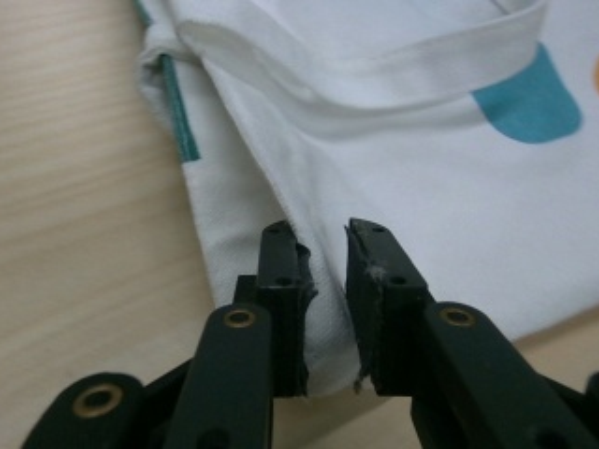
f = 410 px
[request] Tell me the distance from the camera to the white cloth at <457, 188>. Use a full sentence. Answer 'None' if you can't see it.
[reply] From the viewpoint of this photo, the white cloth at <457, 188> is 17.5 cm away.
[request] I want to know how far pixel <482, 214> is from the camera. Use a full sentence.
[reply] Pixel <482, 214> has a depth from the camera of 16.9 cm.
